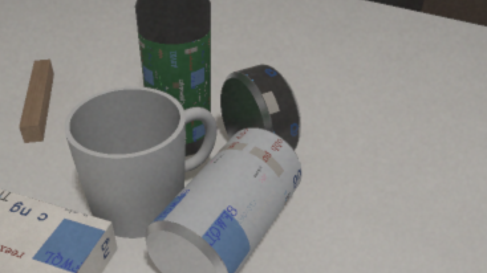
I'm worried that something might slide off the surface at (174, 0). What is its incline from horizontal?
~66 degrees
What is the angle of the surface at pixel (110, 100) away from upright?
~3 degrees
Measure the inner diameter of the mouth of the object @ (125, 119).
~7.9 centimetres
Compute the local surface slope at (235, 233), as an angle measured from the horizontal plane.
~50 degrees
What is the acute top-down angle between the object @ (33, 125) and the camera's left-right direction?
~77 degrees
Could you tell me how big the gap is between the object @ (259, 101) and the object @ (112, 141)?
~2.9 centimetres
